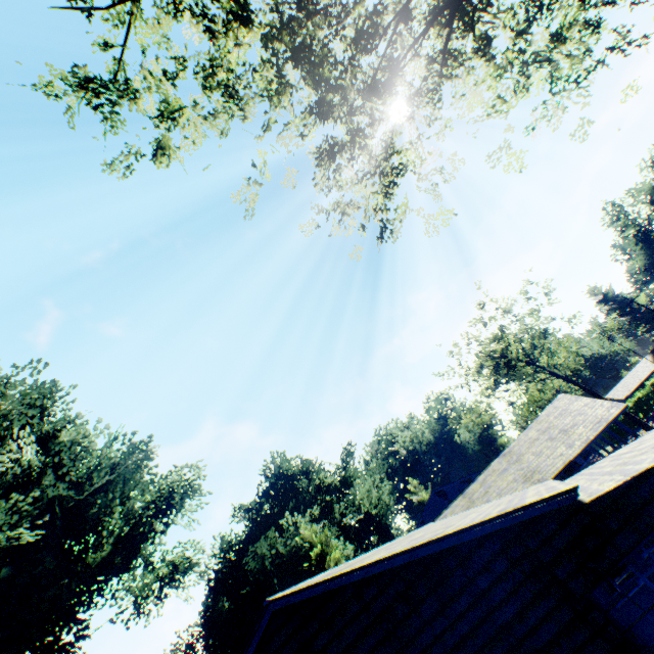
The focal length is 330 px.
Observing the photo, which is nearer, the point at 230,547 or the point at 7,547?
the point at 7,547

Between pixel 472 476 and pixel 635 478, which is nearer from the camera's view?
pixel 635 478

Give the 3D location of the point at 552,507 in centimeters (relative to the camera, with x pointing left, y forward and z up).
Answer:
(-384, 557, -307)

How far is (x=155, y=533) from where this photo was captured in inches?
1056

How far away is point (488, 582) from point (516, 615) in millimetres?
552

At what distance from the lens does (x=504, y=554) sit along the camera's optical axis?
6.05m

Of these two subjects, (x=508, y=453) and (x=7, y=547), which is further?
(x=7, y=547)

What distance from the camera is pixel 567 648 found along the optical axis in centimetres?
526

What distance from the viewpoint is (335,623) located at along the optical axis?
276 inches

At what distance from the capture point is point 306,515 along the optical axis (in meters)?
40.9

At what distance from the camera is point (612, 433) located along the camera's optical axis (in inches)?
601

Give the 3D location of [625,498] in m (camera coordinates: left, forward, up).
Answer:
(-4.75, 5.20, -2.72)

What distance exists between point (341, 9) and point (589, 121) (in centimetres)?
804

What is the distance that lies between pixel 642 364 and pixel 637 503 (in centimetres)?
8590

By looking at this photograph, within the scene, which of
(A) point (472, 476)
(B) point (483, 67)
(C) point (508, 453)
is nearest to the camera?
(B) point (483, 67)

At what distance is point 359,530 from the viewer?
1694 inches

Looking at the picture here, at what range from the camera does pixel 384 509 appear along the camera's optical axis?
42531 millimetres

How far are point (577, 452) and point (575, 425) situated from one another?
211cm

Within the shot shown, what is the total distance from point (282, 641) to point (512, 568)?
5.36 metres

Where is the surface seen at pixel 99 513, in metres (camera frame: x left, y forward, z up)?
(17.22, 24.77, -14.12)

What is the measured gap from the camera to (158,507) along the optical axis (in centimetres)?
2925

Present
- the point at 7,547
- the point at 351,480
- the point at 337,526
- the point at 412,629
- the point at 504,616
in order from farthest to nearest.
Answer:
1. the point at 351,480
2. the point at 337,526
3. the point at 7,547
4. the point at 412,629
5. the point at 504,616

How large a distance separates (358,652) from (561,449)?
1249cm
